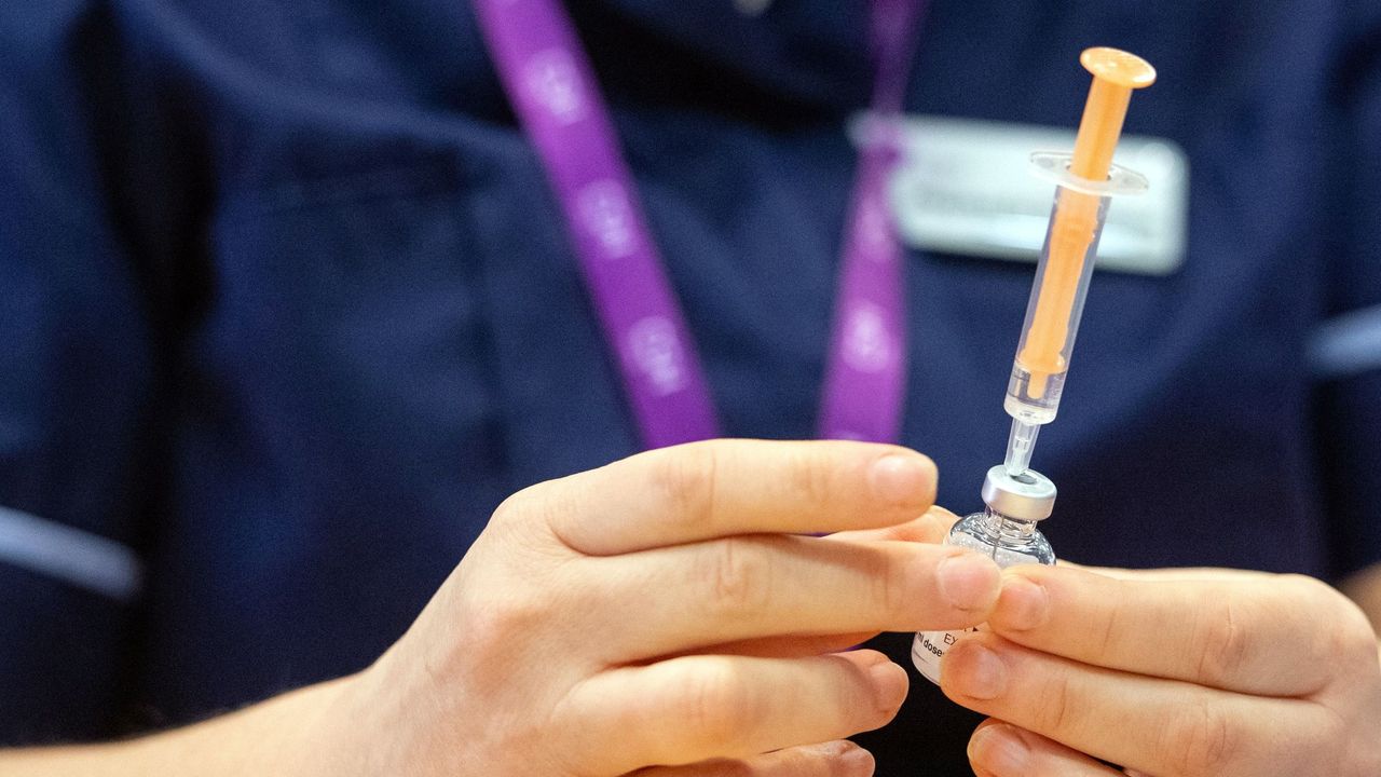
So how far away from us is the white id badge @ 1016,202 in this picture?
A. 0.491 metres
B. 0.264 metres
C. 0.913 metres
A

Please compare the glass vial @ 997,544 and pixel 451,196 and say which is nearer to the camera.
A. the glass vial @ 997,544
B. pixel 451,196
A

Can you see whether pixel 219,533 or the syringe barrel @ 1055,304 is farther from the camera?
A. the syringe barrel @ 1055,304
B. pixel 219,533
B

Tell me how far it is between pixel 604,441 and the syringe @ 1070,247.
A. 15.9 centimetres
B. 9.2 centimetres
A

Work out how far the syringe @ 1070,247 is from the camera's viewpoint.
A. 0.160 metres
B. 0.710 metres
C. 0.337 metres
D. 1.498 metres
C

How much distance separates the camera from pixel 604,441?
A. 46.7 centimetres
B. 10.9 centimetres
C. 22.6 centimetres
A

